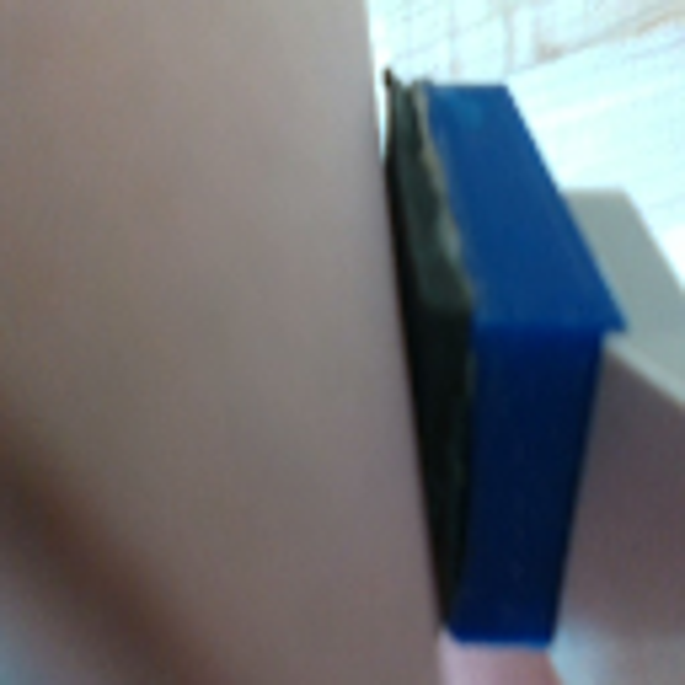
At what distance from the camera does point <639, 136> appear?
That's 30.9 centimeters.
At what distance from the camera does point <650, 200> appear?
That's 31.9 centimeters.
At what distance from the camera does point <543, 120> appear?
That's 30.8 centimeters.
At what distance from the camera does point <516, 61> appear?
That's 29.9 centimeters.
